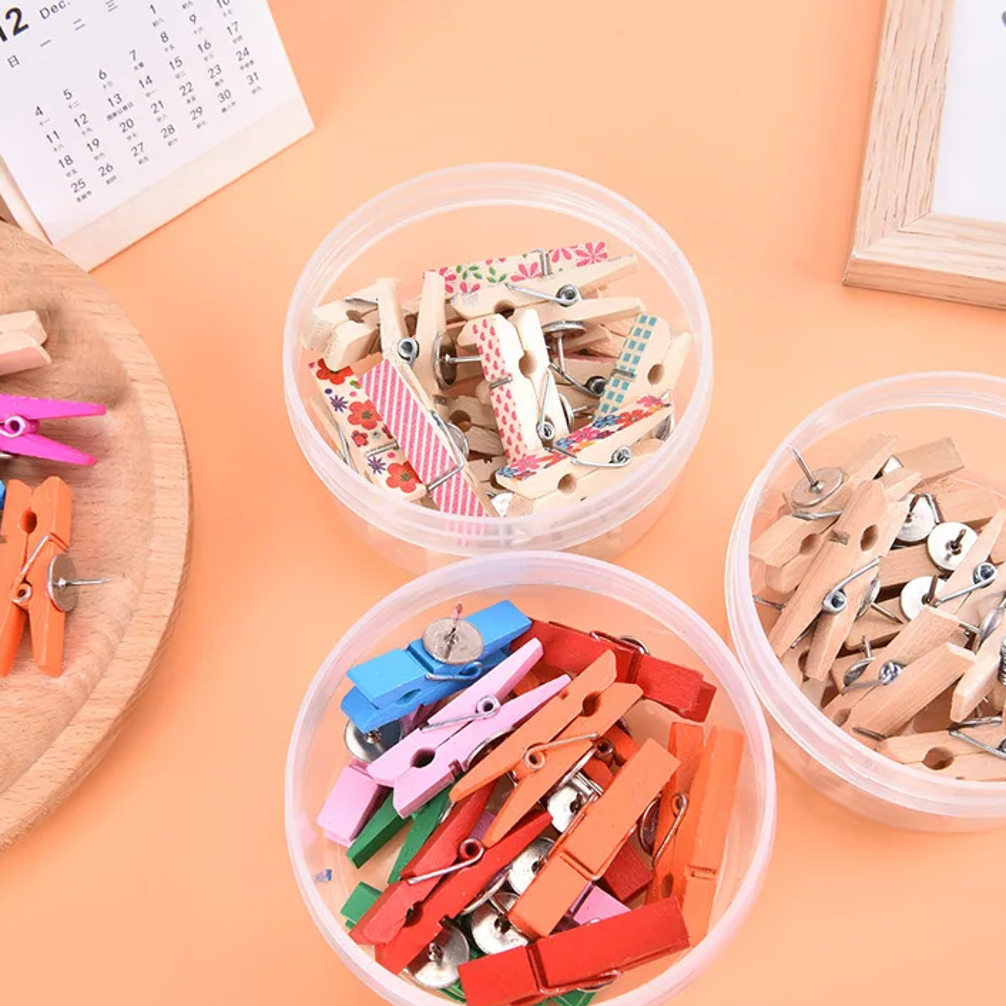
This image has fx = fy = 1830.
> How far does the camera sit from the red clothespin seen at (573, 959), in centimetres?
Approx. 27.4cm
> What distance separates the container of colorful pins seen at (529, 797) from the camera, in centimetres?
Approx. 28.7cm
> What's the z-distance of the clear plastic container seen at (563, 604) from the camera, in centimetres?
Approx. 32.2cm
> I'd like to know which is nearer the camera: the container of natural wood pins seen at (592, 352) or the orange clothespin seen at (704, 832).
The orange clothespin
